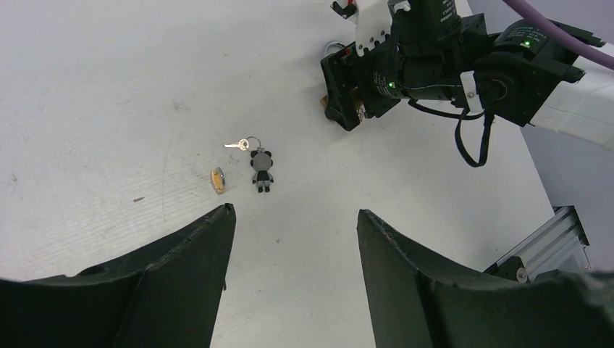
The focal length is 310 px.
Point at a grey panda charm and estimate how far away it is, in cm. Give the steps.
Location: (261, 162)
Endpoints: (262, 148), (262, 191)
Span in the image = 191 - 148 = 43 px
Real span ≈ 5.9 cm
Distance from the camera = focal length · real span / span in the image = 310 · 5.9 / 43 = 42.5 cm
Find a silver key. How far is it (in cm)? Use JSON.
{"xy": [242, 144], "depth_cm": 43.7}
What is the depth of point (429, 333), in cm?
6.2
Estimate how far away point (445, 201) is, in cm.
55.7
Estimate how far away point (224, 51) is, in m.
0.446
